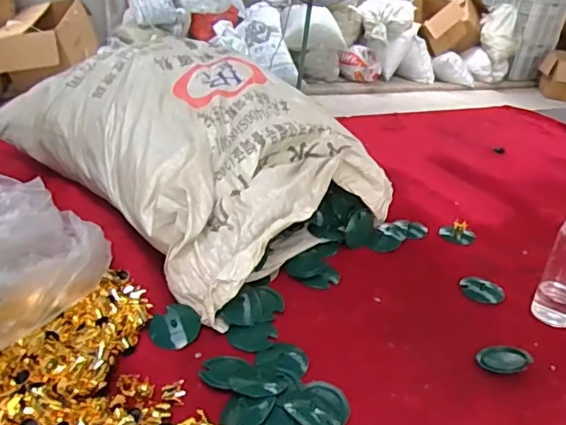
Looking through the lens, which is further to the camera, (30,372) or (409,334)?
(409,334)

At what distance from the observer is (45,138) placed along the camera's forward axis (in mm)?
1125

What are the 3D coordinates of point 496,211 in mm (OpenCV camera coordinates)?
(524, -3, 1265)

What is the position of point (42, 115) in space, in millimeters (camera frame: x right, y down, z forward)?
(-531, -215, 1145)

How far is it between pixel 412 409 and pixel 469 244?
52.7cm

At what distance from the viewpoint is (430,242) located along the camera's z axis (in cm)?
110.7

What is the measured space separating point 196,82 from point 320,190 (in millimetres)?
342

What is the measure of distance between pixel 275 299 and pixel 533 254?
582 millimetres

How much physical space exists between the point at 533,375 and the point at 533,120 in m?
1.432

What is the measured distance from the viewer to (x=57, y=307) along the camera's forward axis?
0.708 m

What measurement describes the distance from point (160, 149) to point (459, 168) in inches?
36.62

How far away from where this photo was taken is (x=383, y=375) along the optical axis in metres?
0.748

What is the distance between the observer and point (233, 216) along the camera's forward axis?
85.2 cm

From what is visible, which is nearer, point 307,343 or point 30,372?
point 30,372

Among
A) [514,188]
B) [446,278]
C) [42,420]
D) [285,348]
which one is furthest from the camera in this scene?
[514,188]

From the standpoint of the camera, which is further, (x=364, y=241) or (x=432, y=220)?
(x=432, y=220)

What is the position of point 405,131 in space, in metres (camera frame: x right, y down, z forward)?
(0.400, -0.266, 1.692)

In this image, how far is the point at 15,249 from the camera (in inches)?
29.88

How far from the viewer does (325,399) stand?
0.667 metres

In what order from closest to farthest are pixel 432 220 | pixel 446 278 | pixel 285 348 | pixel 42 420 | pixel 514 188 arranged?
pixel 42 420, pixel 285 348, pixel 446 278, pixel 432 220, pixel 514 188

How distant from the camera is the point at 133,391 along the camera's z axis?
26.76 inches

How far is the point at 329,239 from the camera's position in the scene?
1.036 m

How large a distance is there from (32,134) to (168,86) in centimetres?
38.6
